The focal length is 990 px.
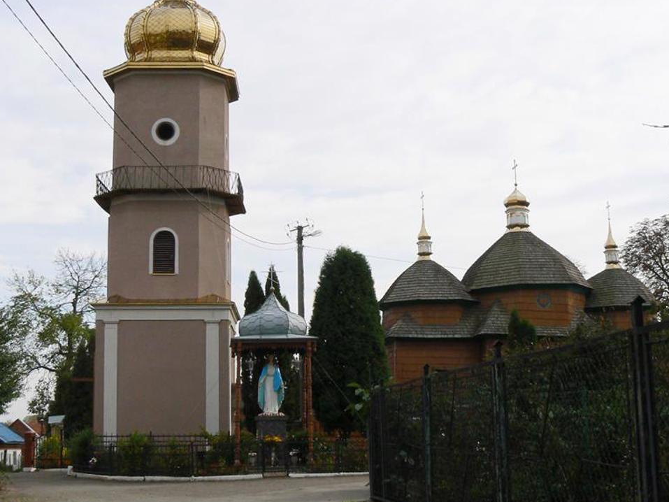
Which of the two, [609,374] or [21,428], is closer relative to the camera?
[609,374]

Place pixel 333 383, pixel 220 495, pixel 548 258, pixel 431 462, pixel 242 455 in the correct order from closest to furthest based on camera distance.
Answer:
pixel 431 462 → pixel 220 495 → pixel 242 455 → pixel 333 383 → pixel 548 258

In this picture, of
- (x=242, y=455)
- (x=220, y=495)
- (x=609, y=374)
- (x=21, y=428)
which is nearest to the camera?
(x=609, y=374)

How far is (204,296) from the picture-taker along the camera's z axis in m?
28.3

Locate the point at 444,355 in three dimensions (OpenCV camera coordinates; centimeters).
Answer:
(429, 406, 3881)

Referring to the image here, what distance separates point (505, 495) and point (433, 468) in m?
2.31

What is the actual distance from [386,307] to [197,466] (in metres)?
17.2

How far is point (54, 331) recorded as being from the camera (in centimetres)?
4995

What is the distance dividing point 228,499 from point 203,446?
7366 mm

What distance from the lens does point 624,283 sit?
40448 mm

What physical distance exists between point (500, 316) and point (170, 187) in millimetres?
15518

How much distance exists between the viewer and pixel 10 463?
51237mm

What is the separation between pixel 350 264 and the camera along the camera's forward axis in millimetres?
33940

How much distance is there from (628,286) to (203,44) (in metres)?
20.4

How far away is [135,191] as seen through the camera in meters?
28.4

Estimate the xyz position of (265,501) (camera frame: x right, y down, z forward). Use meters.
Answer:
(-1.20, 4.32, 17.22)

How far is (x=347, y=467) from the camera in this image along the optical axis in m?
25.3

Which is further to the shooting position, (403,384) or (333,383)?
(333,383)

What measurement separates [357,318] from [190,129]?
8.76 meters

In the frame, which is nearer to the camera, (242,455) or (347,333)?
(242,455)

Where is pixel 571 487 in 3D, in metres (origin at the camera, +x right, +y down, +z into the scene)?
(1.53, 1.53, 6.49)

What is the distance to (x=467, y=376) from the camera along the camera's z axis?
8.63 m

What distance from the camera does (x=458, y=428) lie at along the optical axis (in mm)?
8986
